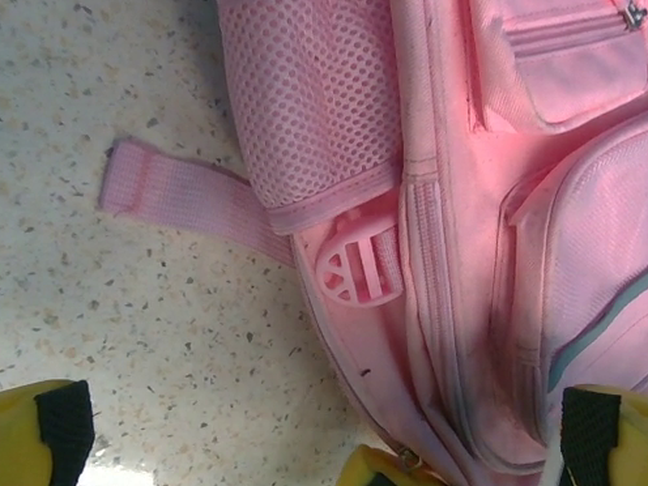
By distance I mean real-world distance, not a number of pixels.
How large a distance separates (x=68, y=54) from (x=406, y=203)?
121 millimetres

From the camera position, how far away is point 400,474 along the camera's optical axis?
0.208 metres

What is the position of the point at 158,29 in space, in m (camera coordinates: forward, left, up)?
(0.175, 0.059, 0.076)

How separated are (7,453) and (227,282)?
5.40 inches

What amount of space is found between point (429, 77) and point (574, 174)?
7.9 cm

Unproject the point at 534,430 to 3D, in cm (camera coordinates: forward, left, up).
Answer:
(22.1, -9.0, -8.0)

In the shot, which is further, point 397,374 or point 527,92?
point 397,374

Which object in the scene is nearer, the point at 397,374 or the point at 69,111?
the point at 69,111

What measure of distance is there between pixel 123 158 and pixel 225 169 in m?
0.040

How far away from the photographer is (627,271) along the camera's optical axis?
0.253m

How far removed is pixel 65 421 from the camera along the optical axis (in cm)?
8.7

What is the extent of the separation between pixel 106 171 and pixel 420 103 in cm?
10.7

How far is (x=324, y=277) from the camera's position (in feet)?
0.607

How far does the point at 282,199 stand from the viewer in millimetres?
165

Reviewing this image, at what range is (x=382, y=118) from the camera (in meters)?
0.161

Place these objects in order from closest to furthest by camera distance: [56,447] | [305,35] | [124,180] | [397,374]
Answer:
[56,447] → [305,35] → [124,180] → [397,374]

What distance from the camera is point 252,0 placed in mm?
142

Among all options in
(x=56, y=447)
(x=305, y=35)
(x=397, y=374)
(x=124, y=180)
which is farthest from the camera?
(x=397, y=374)

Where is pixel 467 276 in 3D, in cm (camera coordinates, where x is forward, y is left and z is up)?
(18.9, -5.3, -1.2)

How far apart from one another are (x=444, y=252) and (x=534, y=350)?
65 millimetres

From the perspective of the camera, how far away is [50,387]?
0.086 metres

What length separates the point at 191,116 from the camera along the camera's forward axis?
188mm

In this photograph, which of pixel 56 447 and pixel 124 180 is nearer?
pixel 56 447
